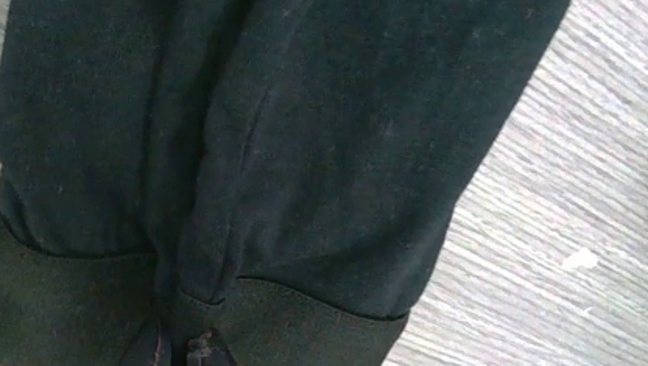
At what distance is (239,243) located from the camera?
134 millimetres

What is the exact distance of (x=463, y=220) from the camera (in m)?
0.186

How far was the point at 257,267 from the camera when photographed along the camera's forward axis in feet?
0.471

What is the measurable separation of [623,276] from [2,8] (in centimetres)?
18.6

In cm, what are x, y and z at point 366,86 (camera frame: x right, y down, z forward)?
(0.7, -1.8, 13.6)

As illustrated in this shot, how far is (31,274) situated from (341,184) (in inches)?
2.56

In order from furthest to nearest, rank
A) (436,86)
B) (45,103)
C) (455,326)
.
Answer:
1. (455,326)
2. (436,86)
3. (45,103)

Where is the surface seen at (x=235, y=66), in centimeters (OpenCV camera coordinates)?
(-1.6, -2.1, 12.3)

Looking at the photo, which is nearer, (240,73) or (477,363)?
(240,73)

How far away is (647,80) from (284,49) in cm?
10.7

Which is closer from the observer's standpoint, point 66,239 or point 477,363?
point 66,239

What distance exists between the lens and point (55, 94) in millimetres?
116

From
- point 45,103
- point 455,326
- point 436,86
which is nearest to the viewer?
point 45,103

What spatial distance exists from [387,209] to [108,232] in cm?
5.8

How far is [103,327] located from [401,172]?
71 mm

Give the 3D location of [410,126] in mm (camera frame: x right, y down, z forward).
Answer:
(16, -11, 140)

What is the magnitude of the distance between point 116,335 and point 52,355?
15mm

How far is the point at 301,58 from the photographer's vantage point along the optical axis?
132 millimetres

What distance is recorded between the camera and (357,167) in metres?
0.140

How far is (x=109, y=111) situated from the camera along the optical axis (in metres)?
0.121

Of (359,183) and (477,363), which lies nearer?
(359,183)

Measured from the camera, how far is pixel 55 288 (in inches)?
5.08

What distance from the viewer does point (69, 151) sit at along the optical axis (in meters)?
0.120
